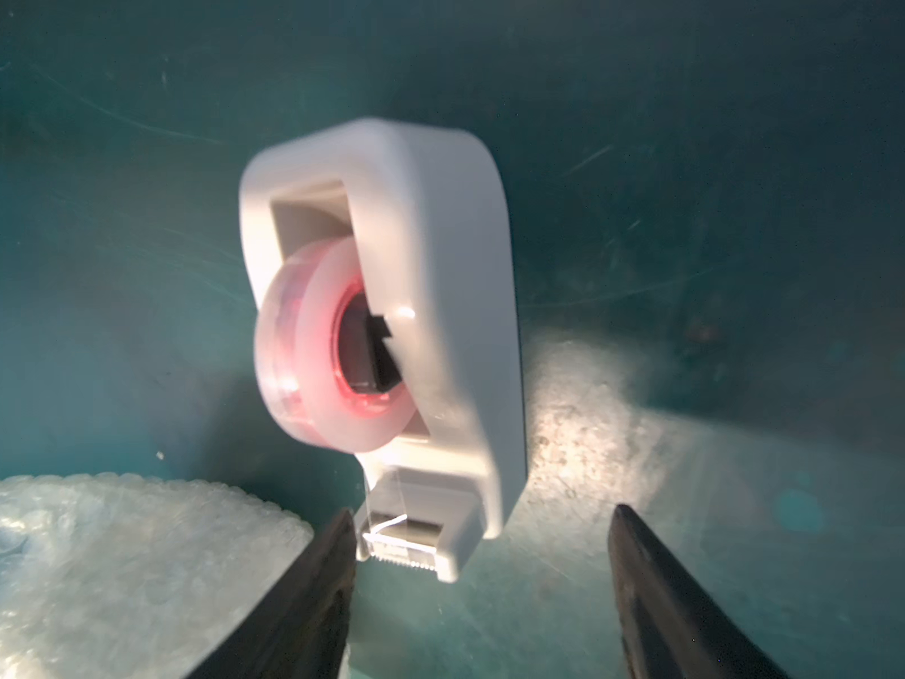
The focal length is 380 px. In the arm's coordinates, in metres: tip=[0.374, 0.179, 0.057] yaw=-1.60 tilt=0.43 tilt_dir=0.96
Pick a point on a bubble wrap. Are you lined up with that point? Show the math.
Bubble wrap: at (78, 564)
Where the gripper would land: (499, 492)
Gap right in the image ≈ -0.164 m
Gap up in the image ≈ -0.051 m
Image right, in the arm's axes = (cos(yaw), sin(yaw)) = (cos(-1.60), sin(-1.60)) = (-0.029, -1.000)
Image up, in the arm's axes = (-sin(yaw), cos(yaw)) = (1.000, -0.029)
Move = gap right × image right + gap up × image up = -0.164 × (-0.029, -1.000) + (-0.051) × (1.000, -0.029) = (-0.046, 0.165) m
Goal = tip + move = (0.374, 0.179) + (-0.046, 0.165) = (0.328, 0.344) m
Distance to move = √((-0.046)² + 0.165²) = 0.171 m
Lined up (within 0.02 m)? 0.171 ≥ 0.02, so no
